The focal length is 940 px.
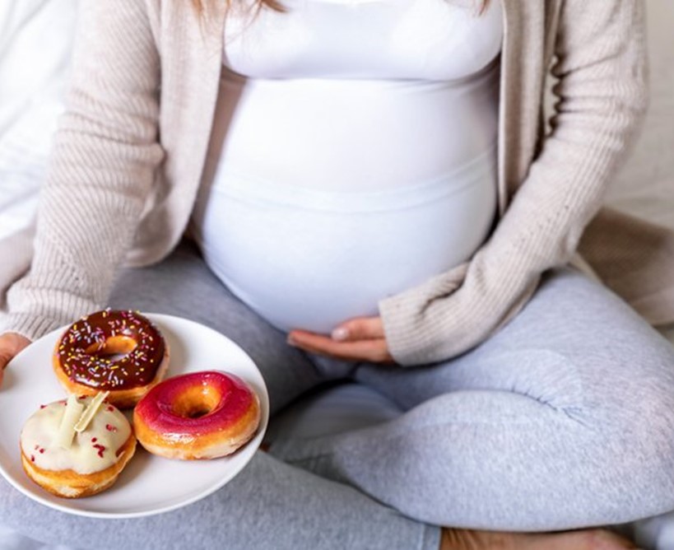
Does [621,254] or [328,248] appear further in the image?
[621,254]

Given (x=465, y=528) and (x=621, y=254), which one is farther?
(x=621, y=254)

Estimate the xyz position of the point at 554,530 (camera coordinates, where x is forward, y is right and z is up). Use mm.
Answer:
(908, 209, -246)

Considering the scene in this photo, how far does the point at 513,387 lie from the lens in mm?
933

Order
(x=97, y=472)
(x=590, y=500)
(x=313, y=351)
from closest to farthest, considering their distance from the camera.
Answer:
(x=97, y=472) < (x=590, y=500) < (x=313, y=351)

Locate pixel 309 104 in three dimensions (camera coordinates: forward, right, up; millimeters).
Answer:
(912, -27, 165)

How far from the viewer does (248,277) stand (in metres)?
1.01

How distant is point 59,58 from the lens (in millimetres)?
1224

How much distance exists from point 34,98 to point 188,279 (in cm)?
38

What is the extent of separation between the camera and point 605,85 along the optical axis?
0.97 meters

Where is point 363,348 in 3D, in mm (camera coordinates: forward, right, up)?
(1011, 28, -79)

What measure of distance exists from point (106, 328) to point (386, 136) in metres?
0.33

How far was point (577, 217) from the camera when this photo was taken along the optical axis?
3.19ft

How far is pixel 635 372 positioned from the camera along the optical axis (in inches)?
34.4

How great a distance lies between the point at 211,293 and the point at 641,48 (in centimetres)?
52

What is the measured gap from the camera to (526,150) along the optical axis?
100 centimetres

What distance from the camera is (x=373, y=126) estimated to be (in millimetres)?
914

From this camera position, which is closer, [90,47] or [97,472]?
[97,472]

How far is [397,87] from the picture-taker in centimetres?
91

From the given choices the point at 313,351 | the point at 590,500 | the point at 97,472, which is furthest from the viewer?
the point at 313,351

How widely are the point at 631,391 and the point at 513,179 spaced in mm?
278

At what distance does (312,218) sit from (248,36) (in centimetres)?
19

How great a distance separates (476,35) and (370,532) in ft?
1.60
